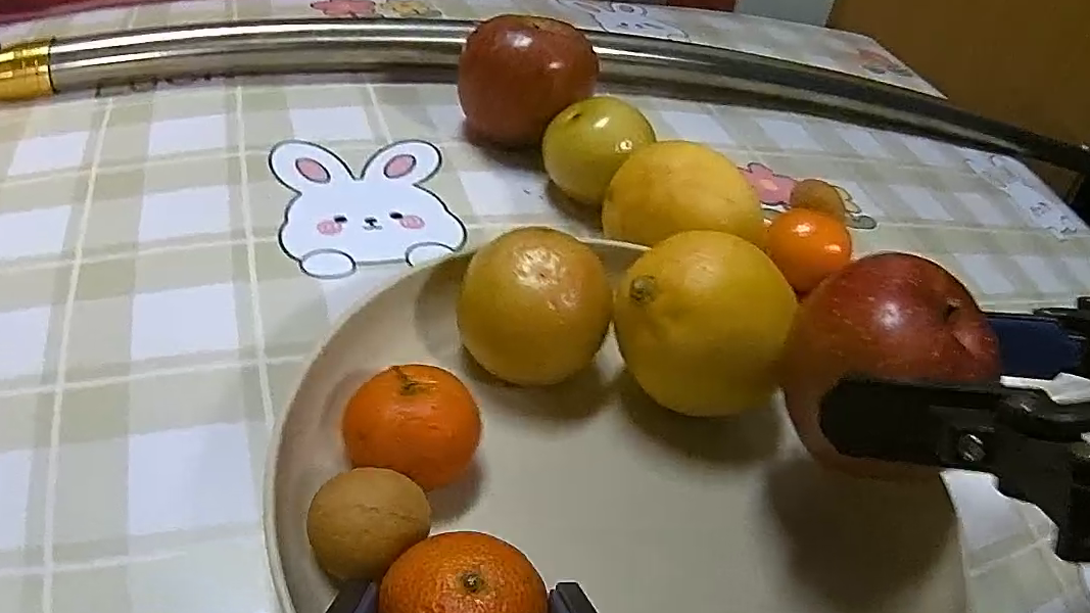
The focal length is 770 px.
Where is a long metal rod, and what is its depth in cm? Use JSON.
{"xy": [298, 47], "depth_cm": 34.8}
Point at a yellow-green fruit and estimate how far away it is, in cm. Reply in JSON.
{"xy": [594, 135], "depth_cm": 28.4}
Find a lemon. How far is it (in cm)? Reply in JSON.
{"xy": [702, 311], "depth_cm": 19.8}
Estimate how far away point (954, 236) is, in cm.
36.4
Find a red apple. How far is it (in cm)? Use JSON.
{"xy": [525, 71], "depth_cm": 29.9}
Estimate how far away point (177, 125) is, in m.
0.318
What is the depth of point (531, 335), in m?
0.208
